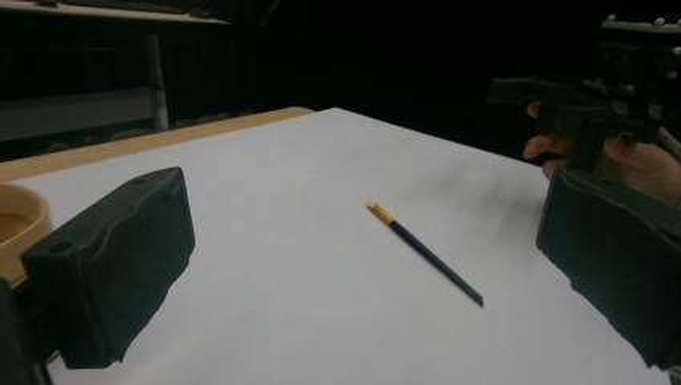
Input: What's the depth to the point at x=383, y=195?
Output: 39.1 cm.
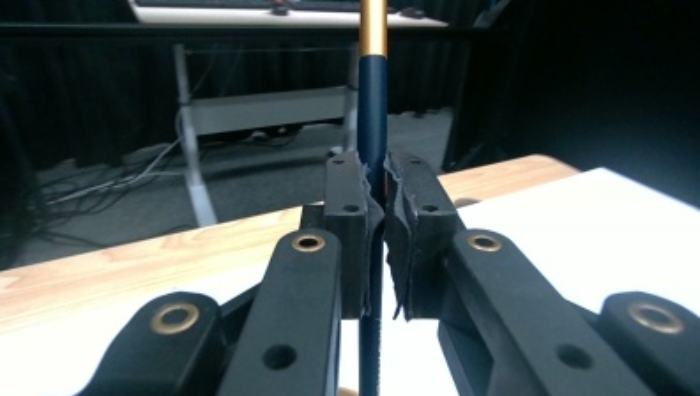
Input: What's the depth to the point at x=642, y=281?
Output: 36.0 cm.
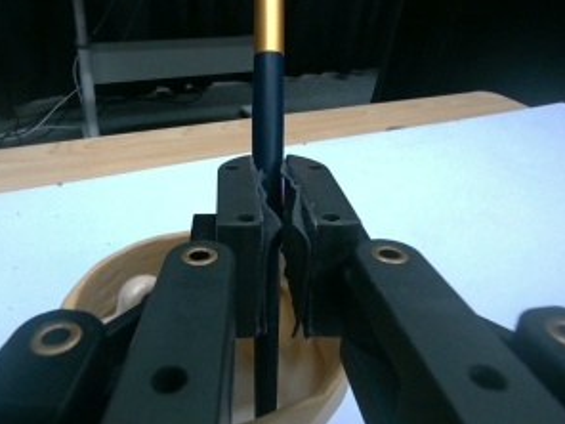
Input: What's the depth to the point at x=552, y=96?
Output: 105.9 cm.
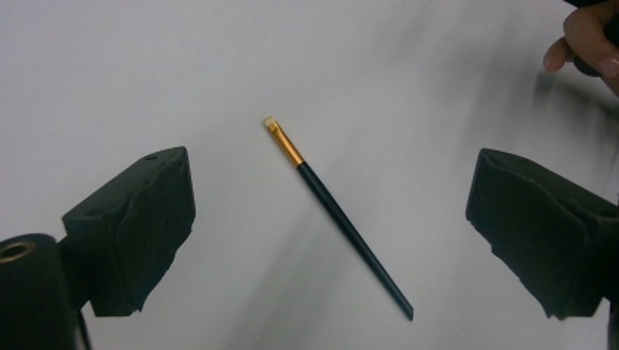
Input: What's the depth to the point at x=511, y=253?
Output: 7.8 cm.
